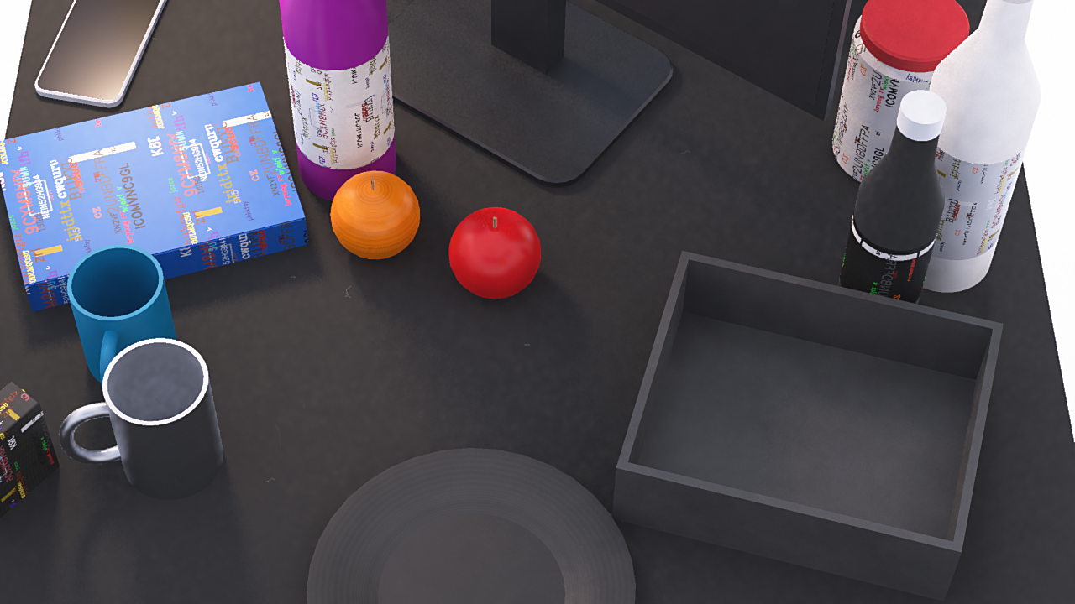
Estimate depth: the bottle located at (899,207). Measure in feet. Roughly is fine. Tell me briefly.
5 feet or so.

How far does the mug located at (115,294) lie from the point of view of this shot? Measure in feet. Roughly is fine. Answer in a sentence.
That's 5 feet.

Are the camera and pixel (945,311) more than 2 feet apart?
Yes.

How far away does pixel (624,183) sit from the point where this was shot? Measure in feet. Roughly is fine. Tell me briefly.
Roughly 5 feet from the viewpoint.

